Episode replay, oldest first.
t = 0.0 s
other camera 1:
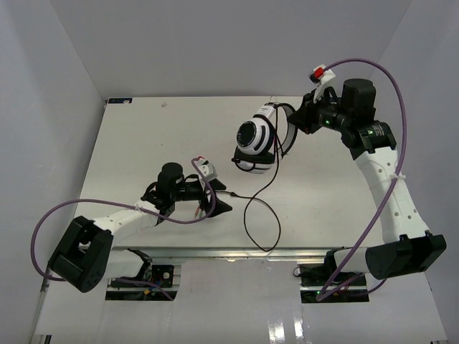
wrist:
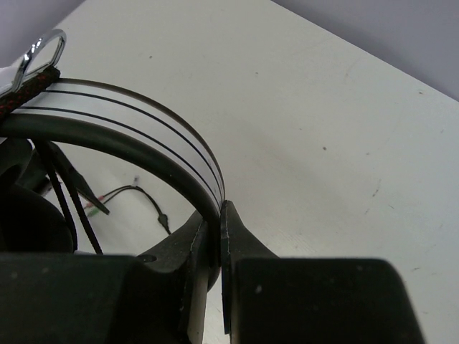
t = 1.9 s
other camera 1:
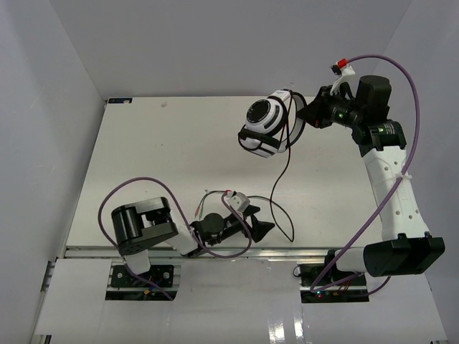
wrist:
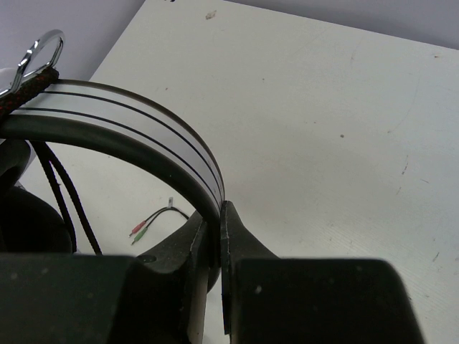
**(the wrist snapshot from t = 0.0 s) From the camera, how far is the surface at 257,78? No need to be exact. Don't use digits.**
twenty-two inches

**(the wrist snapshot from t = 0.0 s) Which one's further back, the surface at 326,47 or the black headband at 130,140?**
the surface at 326,47

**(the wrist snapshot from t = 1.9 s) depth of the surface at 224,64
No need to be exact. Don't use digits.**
twenty-five inches

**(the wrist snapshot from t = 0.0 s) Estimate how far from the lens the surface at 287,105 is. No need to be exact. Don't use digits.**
twenty-one inches

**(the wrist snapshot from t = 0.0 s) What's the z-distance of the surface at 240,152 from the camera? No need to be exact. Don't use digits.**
twenty-one inches

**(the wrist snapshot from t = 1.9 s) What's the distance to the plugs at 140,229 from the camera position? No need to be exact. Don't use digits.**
twenty-three inches

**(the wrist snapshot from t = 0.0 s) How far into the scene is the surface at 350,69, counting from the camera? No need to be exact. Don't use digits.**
twenty-one inches

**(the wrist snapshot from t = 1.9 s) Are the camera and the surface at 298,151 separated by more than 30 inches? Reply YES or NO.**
NO

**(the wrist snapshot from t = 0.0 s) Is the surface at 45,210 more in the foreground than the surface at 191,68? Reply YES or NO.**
YES

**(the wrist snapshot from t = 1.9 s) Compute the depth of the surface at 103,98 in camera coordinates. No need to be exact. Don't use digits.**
four inches

